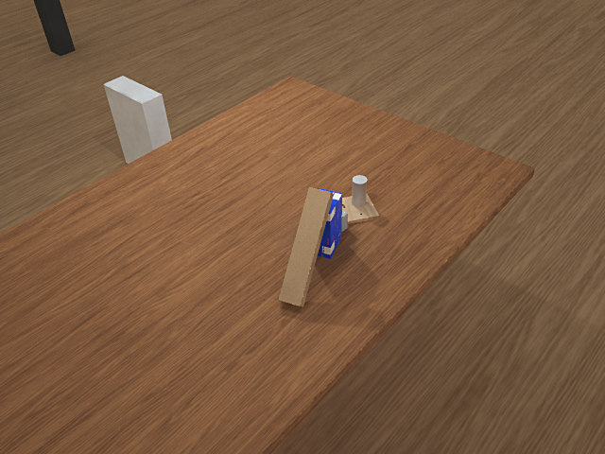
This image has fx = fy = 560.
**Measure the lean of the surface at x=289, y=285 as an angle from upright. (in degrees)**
49

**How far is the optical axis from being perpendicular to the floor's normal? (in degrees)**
41

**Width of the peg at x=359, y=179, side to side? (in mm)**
34

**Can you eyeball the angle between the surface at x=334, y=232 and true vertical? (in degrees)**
0

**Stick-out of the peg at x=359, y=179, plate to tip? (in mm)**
69

